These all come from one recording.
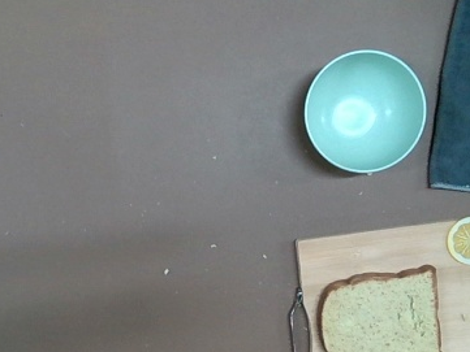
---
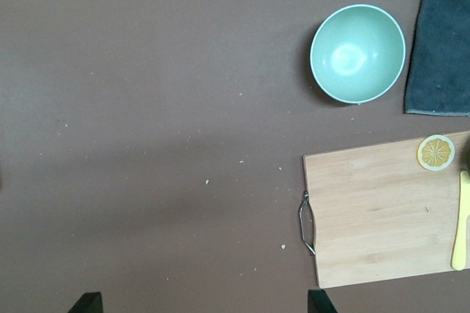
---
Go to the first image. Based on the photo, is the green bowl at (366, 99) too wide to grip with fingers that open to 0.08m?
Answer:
yep
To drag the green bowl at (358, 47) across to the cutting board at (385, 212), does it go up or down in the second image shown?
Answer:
down
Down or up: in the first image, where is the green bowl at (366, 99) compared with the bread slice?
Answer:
up
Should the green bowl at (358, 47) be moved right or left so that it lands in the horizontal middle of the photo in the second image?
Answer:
left
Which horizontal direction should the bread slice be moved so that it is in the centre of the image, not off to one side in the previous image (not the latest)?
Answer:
left
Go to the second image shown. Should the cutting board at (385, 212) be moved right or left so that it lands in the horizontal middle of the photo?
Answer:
left
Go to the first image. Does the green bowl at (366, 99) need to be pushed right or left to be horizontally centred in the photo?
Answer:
left
